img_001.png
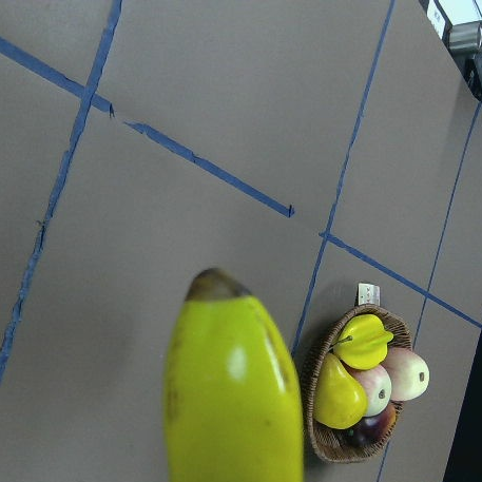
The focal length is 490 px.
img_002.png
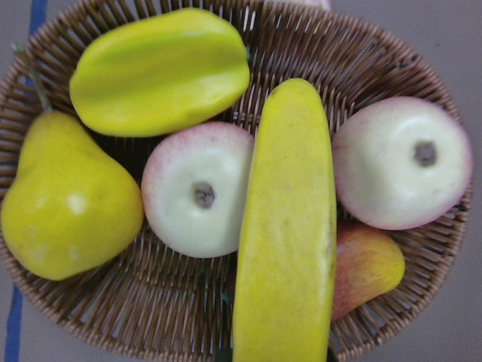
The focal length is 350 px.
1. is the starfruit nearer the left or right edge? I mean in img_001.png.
Right
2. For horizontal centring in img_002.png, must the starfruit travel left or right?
Right
